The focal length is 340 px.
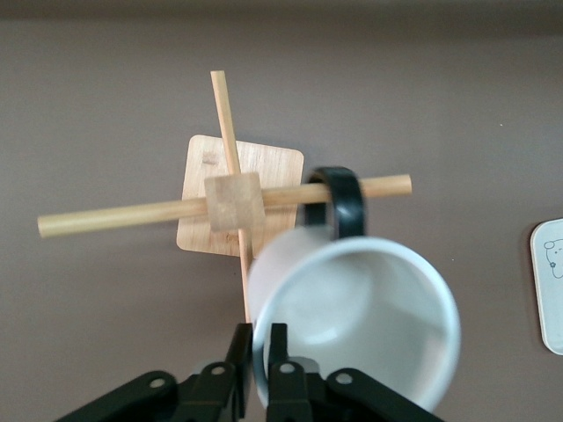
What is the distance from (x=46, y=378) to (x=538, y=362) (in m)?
0.74

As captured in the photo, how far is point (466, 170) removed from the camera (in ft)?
1.71

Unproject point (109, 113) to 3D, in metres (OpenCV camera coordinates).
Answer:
(-0.238, -0.138, 0.461)

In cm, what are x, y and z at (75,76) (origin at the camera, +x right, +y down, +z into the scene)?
(-28.1, -18.7, 45.4)

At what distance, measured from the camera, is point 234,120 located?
1.575 ft

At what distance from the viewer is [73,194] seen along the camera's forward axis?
1.504 ft

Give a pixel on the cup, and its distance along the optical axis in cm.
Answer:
[352, 325], 22.5 cm

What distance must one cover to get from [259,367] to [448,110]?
1.666ft

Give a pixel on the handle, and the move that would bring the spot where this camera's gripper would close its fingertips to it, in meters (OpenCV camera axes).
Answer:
[339, 198], offset (0.035, -0.070, -0.010)

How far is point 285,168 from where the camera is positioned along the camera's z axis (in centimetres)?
48.1

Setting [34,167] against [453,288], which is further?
[453,288]

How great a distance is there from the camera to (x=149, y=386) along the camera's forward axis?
0.11 m

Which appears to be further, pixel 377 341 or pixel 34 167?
pixel 34 167

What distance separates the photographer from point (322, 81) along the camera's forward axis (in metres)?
0.49

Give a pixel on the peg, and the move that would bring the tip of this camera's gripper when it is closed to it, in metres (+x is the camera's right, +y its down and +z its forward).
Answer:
[133, 213], offset (-0.068, -0.063, 0.013)

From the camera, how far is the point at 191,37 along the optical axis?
47.0cm

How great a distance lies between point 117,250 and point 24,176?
0.509 feet

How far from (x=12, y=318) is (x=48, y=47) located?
366mm

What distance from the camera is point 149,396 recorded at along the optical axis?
10.2cm

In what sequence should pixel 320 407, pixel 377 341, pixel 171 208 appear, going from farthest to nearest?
pixel 377 341, pixel 171 208, pixel 320 407
